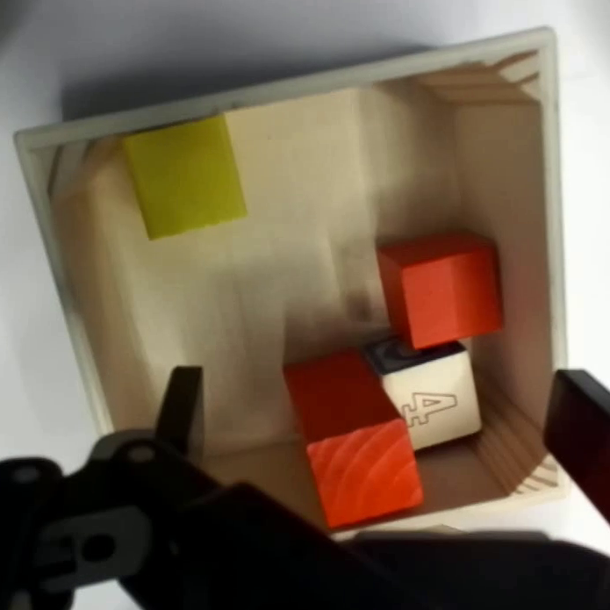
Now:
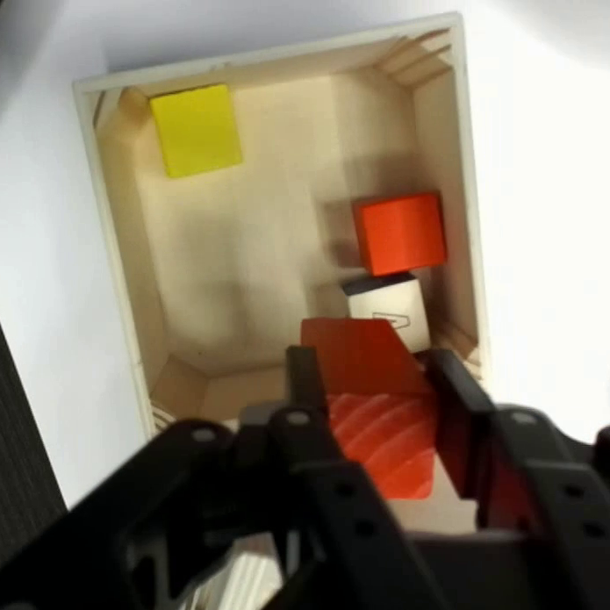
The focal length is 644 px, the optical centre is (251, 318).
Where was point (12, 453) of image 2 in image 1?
out of view
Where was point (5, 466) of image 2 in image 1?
out of view
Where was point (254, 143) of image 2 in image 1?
[259, 180]
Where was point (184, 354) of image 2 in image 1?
hidden
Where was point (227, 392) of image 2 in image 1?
hidden
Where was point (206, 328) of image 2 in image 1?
hidden
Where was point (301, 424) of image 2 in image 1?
on the gripper
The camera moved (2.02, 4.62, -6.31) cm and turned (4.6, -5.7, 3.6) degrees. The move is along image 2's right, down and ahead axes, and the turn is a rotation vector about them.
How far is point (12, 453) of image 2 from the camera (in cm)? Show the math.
Same point in image 1: out of view, so can't triangulate
Estimated depth ≈ 117.8 cm
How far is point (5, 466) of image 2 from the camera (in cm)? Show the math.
Same point in image 1: out of view, so can't triangulate
Estimated depth ≈ 118.4 cm
